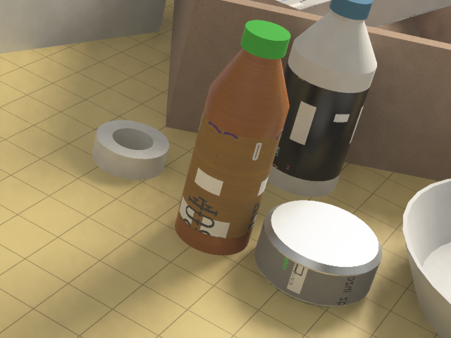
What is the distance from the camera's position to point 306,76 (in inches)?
29.88

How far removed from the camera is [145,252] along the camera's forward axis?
0.691m

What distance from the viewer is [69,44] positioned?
3.080 feet

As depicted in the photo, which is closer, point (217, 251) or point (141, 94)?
point (217, 251)

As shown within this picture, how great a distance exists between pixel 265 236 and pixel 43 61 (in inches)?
12.35

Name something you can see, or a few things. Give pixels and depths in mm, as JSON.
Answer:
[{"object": "can", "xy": [318, 253], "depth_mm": 675}]

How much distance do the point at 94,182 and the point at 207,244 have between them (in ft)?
0.347

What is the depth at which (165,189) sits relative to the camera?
76.5 cm

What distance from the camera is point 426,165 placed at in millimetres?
872

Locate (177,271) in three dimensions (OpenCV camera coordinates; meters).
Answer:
(-0.032, 0.069, 0.681)

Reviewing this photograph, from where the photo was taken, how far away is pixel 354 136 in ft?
2.809

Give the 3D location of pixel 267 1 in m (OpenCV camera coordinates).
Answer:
(0.040, -0.159, 0.956)

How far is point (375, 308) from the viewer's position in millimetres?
698

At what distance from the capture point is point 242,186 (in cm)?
68.0

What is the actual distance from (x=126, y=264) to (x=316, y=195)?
0.196m

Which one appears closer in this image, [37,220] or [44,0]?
[37,220]

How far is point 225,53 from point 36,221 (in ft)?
0.720
